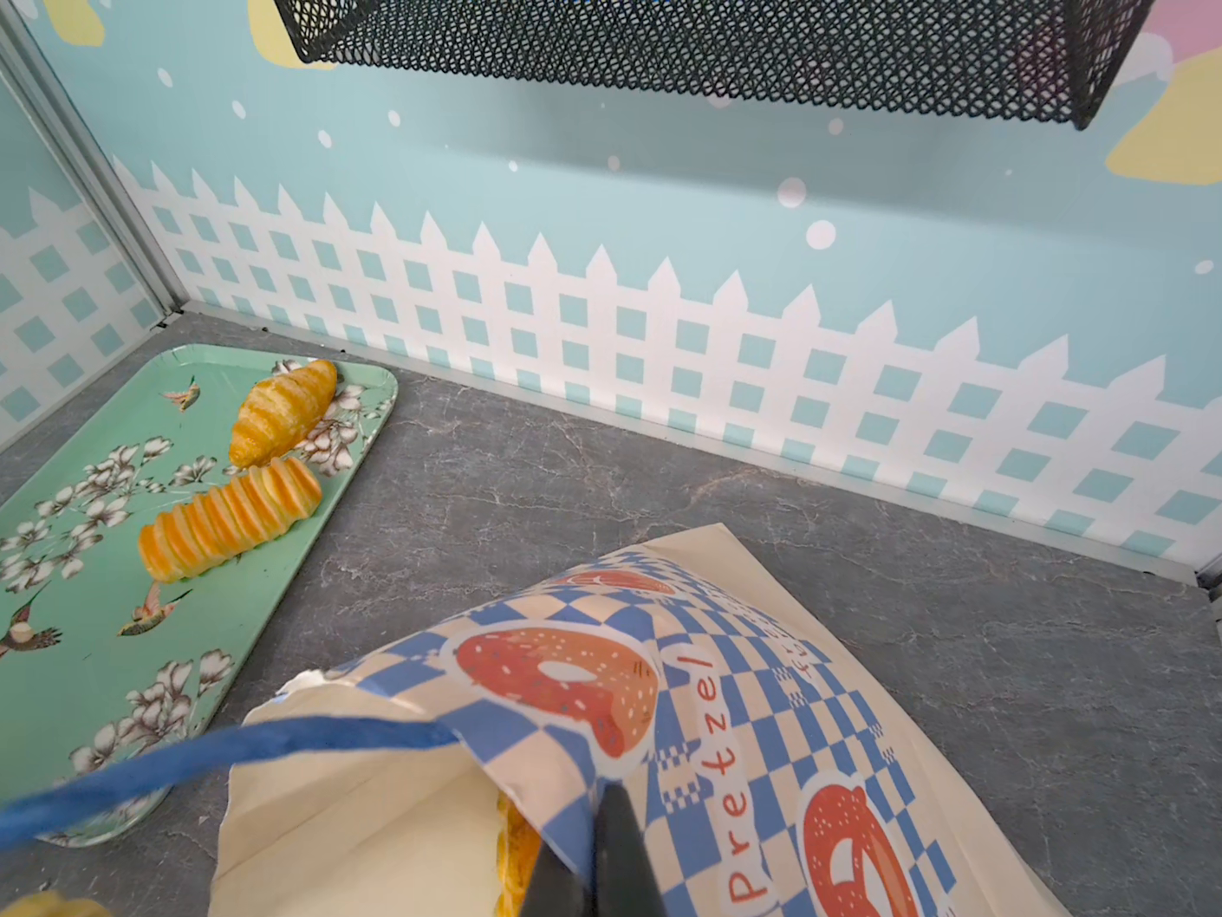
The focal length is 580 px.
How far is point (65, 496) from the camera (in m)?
0.563
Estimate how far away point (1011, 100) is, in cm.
21.5
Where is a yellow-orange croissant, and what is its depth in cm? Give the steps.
Location: (241, 514)
Endpoints: (214, 488), (244, 551)
Size in pixels = sqrt((244 - 214)^2 + (551 - 488)^2) = 70 px
Physical size ≈ 5.7 cm
Distance = focal length * physical size / size in pixels = 580 * 5.7 / 70 = 47.2 cm
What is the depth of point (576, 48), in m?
0.270
